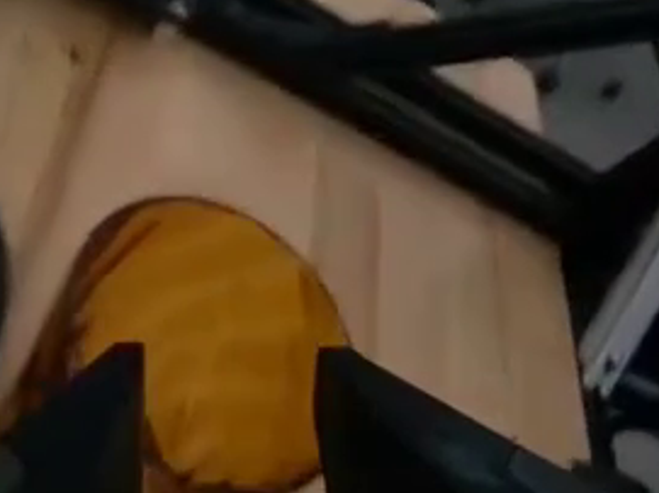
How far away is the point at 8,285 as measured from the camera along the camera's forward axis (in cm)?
28.4

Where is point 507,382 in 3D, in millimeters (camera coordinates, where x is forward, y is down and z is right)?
(438, 71, 90)

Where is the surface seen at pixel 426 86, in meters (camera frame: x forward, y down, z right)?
(0.515, -0.100, 0.058)

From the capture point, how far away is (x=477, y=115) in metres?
0.528

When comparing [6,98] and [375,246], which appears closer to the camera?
[6,98]

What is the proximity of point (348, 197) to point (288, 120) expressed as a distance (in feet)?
0.180

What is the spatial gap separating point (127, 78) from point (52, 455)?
344 mm

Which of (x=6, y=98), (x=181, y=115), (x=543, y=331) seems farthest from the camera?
(x=543, y=331)

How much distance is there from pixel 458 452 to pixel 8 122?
303 mm

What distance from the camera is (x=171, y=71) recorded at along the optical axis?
409mm

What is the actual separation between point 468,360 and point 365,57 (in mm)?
172

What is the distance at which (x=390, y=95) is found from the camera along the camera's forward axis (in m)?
0.492

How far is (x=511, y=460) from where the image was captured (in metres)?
0.077

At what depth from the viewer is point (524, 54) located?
0.423 meters

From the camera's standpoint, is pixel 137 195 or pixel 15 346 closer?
pixel 15 346

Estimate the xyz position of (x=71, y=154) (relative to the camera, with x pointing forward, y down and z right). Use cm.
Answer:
(34.1, -4.2, -11.6)

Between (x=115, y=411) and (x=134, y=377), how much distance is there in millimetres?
12

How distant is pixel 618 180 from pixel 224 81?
241 mm

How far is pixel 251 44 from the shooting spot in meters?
0.442

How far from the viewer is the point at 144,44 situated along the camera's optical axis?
0.407 meters

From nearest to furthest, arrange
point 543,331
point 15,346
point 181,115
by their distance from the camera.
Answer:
point 15,346, point 181,115, point 543,331

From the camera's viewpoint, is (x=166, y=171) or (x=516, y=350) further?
(x=516, y=350)

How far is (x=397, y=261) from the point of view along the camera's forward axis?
1.431 feet
